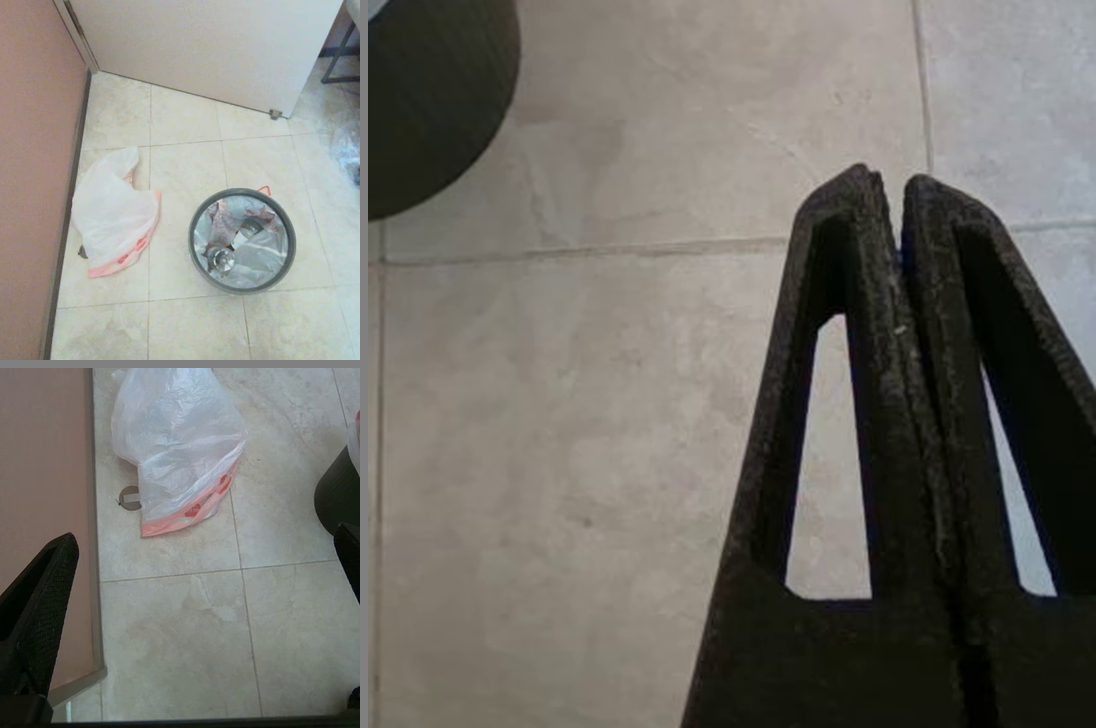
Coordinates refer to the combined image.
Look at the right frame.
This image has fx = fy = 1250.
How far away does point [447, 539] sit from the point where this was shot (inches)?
26.2 inches.
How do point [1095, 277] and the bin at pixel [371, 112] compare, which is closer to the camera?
The bin at pixel [371, 112].
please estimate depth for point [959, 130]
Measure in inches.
26.8 inches.
